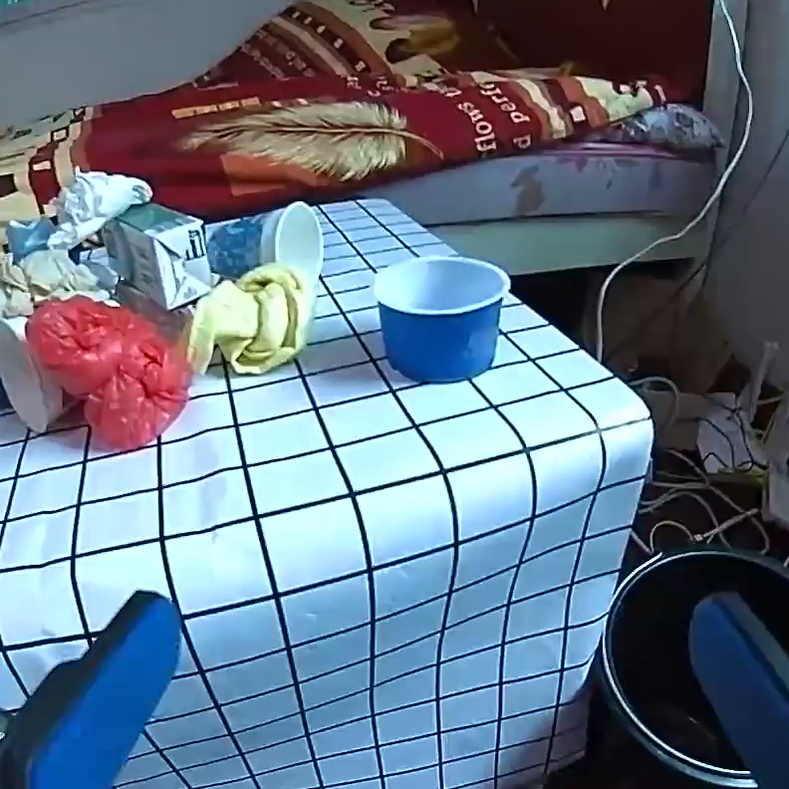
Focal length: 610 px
If this photo were placed immediately to the left of another photo, would the yellow crumpled rag at (261, 315) be closer to the join than to this photo's outer edge?
no
Would shoving the small carton at (156, 250) rightward bring it closer to the middle of the picture?
yes
